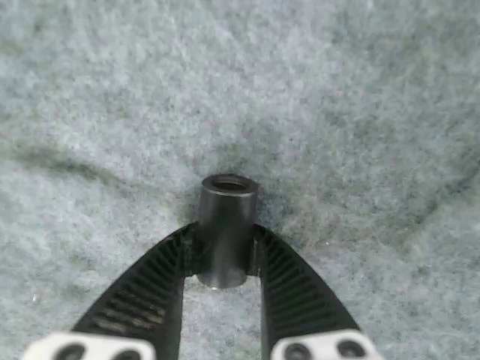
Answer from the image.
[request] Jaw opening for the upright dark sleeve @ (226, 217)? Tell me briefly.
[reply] Somewhere near 1.7cm.
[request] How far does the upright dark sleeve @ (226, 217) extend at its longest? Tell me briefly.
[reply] I'd say 3.9cm.
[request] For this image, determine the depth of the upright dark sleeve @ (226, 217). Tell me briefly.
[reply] I'd estimate 10.7cm.
